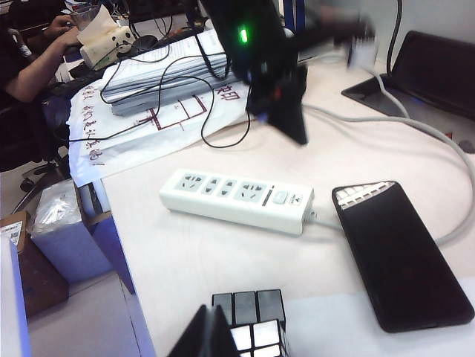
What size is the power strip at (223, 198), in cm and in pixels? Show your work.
True size ≈ 19.7 cm
Endpoints: (160, 190), (311, 211)
Size in the image = √((311 - 160)² + (211 - 190)²) = 152 px
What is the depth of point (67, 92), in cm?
87.2
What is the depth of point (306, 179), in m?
0.470
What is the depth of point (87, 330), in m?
1.203
